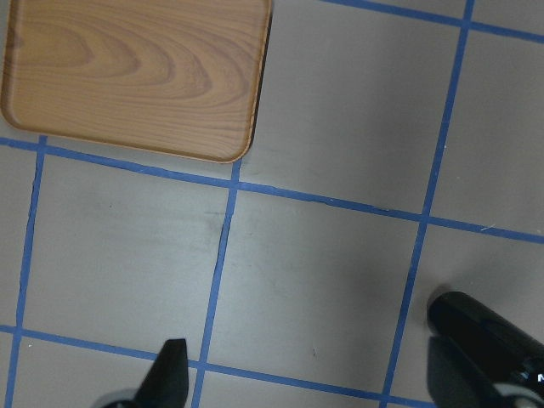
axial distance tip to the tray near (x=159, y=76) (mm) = 333
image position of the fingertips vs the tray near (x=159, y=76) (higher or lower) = lower
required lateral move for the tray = left
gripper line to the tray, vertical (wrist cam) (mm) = up: 179
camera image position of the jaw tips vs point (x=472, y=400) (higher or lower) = higher
